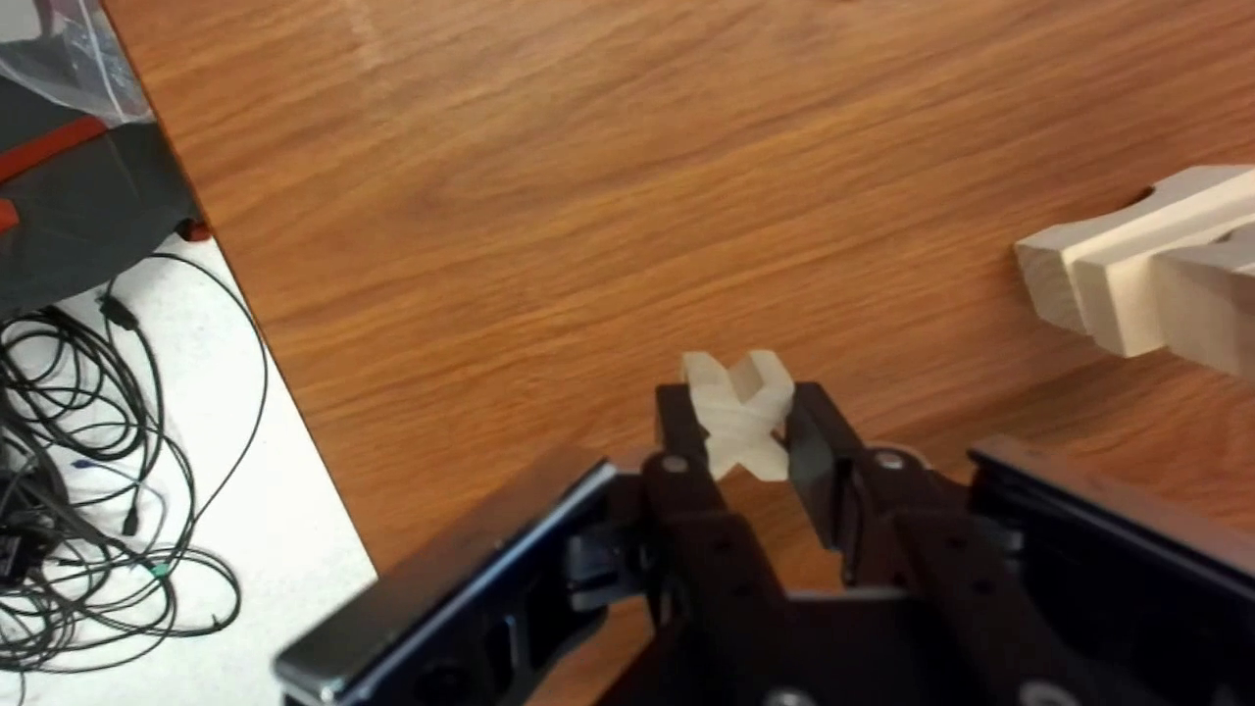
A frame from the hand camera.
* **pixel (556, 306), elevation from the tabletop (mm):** 0
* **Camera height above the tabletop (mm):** 247
